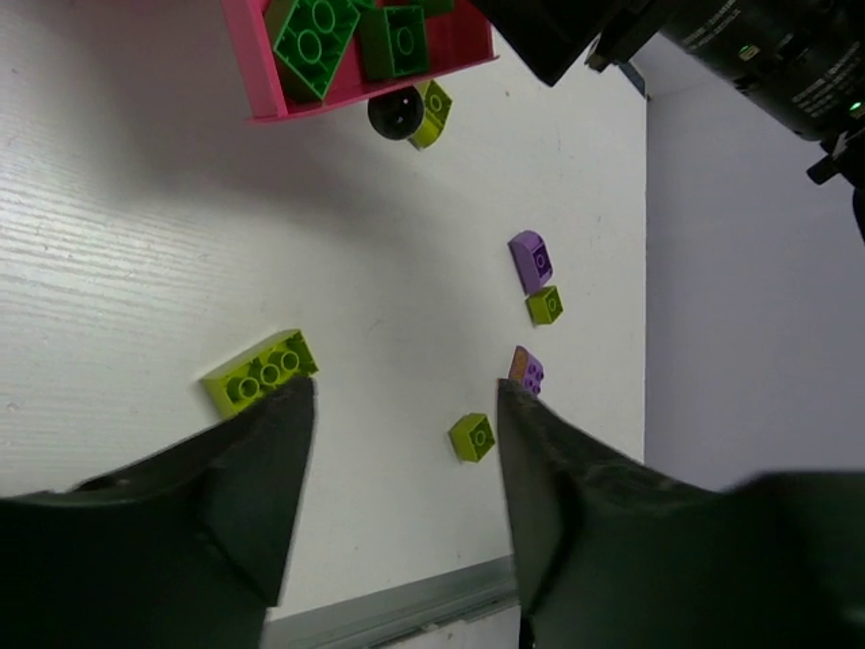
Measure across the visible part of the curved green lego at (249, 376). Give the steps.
Actual size ~ 6.7 cm
Edge pixels: (211, 397), (307, 347)
Size in pixels = sqrt((307 - 211)**2 + (397 - 347)**2) = 108 px
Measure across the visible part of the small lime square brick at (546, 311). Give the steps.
Actual size ~ 3.6 cm
Edge pixels: (539, 291), (551, 323)
Size in pixels = sqrt((551 - 539)**2 + (323 - 291)**2) = 34 px
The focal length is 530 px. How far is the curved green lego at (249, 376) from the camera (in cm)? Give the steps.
Distance = focal length * actual size / size in pixels = 530 * 6.7 / 108 = 32.9 cm
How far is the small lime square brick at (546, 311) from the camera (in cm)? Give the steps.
Distance = focal length * actual size / size in pixels = 530 * 3.6 / 34 = 56.1 cm
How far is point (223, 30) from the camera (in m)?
0.335
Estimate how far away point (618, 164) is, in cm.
77.1
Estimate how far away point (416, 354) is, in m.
0.450
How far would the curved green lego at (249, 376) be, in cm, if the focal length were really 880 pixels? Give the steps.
Distance = focal length * actual size / size in pixels = 880 * 6.7 / 108 = 54.6 cm
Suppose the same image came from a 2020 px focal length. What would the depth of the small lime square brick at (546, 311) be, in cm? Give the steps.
Distance = focal length * actual size / size in pixels = 2020 * 3.6 / 34 = 213.9 cm
